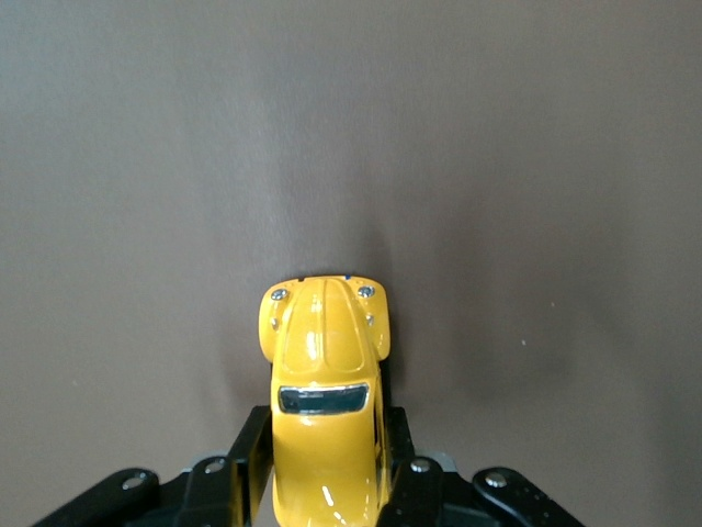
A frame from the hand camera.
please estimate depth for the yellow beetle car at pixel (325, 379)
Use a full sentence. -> The camera is separated from the yellow beetle car at pixel (325, 379) by 137 mm.
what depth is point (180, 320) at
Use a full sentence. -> Point (180, 320) is at a depth of 173 mm.
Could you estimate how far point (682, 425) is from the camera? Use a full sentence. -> Measured from the camera, point (682, 425) is 169 mm away.
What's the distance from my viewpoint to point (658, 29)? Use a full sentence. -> Measured from the camera, point (658, 29) is 155 mm away.
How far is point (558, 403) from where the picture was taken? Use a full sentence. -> In camera coordinates, point (558, 403) has a depth of 170 mm.
